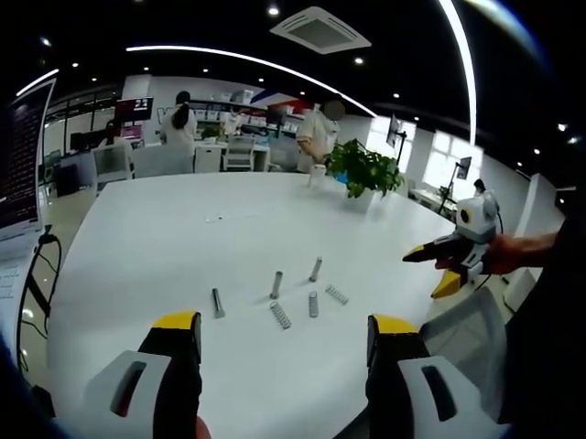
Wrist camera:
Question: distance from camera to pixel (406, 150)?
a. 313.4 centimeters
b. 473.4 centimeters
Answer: b.

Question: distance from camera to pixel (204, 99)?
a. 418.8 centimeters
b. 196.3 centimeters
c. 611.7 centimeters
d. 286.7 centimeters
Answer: a.

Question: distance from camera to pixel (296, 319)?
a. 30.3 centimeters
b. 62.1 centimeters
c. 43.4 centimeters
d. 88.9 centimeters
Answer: a.

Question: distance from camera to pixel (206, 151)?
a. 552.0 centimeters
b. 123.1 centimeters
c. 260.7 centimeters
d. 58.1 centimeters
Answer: c.

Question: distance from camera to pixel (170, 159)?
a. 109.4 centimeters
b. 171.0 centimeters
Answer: a.

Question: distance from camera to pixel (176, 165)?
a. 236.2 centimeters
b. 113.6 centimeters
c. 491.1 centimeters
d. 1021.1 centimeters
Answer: b.

